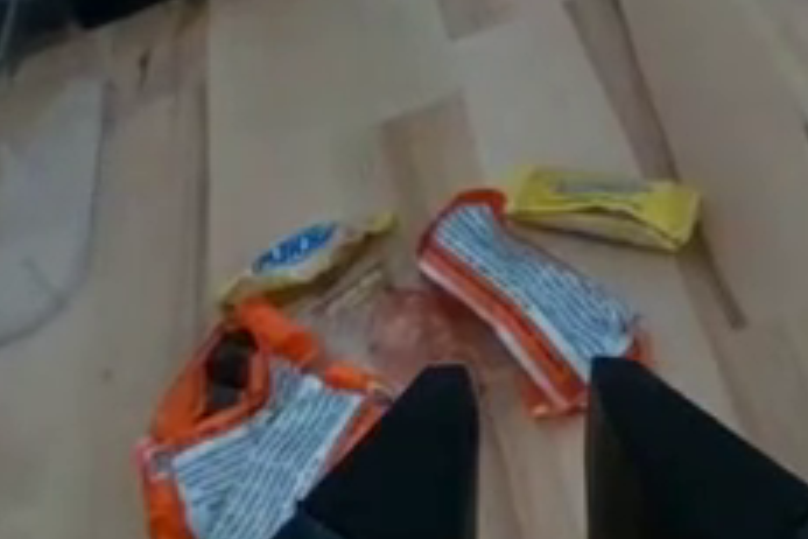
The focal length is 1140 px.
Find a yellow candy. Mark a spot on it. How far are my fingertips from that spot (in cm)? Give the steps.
Where the fingertips would meet: at (499, 407), depth ≈ 10.9 cm
Yellow candy: at (641, 211), depth ≈ 30.1 cm
Forward = object depth - fingertip depth = 30.1 - 10.9 = 19.2 cm
Right of the fingertips ≈ 5.6 cm
Down from the fingertips ≈ -1.9 cm
Total distance = √(forward² + right² + down²) = √(19.2² + 5.6² + (-1.9)²) = 20.1 cm
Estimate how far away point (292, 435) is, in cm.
27.6
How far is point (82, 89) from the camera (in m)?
0.466
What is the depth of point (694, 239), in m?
0.304
